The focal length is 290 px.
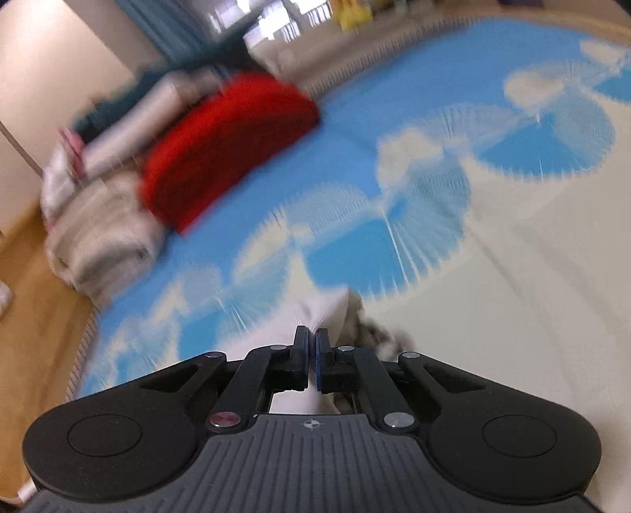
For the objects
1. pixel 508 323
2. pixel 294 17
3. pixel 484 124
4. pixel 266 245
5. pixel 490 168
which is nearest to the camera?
pixel 508 323

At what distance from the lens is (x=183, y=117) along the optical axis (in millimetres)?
760

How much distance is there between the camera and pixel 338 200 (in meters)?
0.488

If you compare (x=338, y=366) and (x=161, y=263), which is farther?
(x=161, y=263)

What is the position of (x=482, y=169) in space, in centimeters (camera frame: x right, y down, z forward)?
(22.2, -12.7, 33.0)

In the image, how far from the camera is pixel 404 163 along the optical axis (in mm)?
441

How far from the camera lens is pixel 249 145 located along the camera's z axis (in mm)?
761

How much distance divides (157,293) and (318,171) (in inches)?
21.14

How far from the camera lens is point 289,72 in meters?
1.040

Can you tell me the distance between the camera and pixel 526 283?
21.6 centimetres

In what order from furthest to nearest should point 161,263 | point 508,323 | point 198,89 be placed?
point 161,263
point 198,89
point 508,323

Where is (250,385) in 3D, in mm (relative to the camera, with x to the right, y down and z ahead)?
(-17, 31, 71)

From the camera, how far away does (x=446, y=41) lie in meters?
0.739

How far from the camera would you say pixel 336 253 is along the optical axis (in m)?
0.410

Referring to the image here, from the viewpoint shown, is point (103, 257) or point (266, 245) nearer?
point (266, 245)

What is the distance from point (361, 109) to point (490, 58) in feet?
1.280

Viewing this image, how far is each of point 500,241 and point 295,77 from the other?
113.5cm

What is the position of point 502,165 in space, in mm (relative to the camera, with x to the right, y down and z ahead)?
(246, -131, 313)

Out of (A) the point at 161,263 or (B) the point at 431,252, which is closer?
(B) the point at 431,252

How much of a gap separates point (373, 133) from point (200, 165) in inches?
19.18

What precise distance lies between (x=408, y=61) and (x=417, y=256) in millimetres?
837

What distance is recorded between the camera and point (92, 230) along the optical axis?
2.781 ft

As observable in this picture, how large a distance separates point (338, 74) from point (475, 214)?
1063mm
